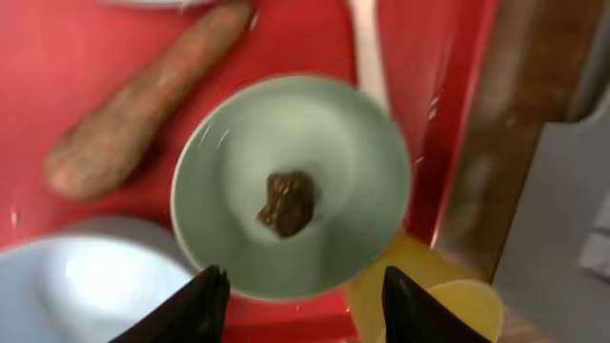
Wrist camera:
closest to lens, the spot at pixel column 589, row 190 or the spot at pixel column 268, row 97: the spot at pixel column 268, row 97
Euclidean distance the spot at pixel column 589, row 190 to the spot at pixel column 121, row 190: 12 in
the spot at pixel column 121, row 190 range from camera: 7 in
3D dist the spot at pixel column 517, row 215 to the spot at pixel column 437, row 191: 4 in
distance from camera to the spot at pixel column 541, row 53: 9 in
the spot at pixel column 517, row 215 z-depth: 10 in
